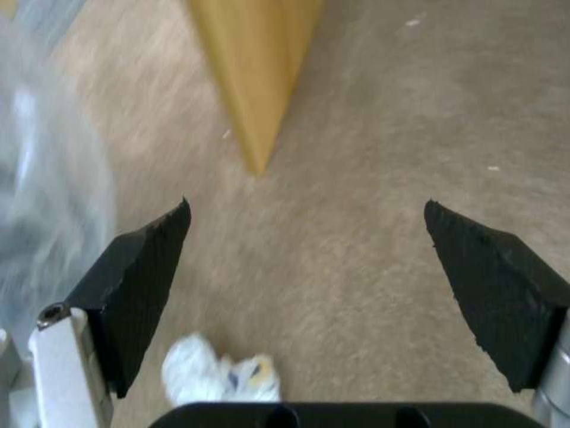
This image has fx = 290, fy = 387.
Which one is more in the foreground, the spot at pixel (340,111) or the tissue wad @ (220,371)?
Going with the tissue wad @ (220,371).
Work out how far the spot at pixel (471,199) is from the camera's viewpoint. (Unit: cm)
The camera is 39.5 centimetres from the spot at pixel (471,199).
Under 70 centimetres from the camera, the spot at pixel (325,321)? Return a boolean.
true
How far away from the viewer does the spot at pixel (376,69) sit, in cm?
Estimated at 50.5 centimetres.
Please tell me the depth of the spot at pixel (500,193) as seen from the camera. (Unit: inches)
The spot at pixel (500,193) sits about 15.3 inches away.
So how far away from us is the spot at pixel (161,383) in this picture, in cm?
The camera is 38.7 centimetres from the spot at pixel (161,383).
